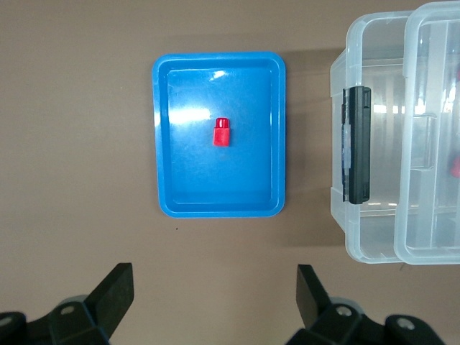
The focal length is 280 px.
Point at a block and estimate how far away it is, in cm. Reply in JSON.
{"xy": [221, 133], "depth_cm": 55.6}
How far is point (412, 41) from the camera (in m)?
0.41
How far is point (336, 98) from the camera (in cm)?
54.7
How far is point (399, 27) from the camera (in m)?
0.43
